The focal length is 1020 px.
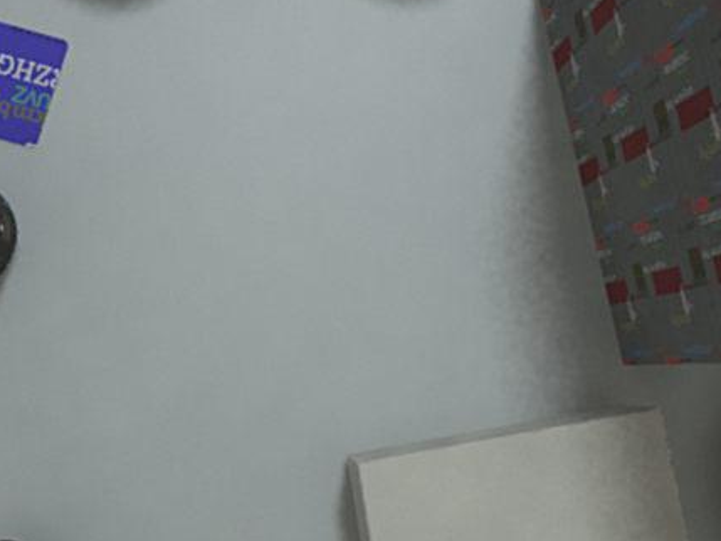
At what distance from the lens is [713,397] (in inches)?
19.46

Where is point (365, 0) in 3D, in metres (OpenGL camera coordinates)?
(0.003, 0.132, -0.495)

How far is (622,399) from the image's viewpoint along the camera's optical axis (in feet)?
1.61

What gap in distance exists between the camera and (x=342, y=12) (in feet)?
1.62

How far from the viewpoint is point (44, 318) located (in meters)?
0.46

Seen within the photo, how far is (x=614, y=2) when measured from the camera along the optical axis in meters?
0.42

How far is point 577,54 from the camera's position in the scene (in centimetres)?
46.9

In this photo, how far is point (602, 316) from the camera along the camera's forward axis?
0.49 m

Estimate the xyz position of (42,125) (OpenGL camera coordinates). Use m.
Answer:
(-0.148, 0.068, -0.472)

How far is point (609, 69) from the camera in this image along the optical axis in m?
0.44

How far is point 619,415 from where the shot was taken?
44.0 cm
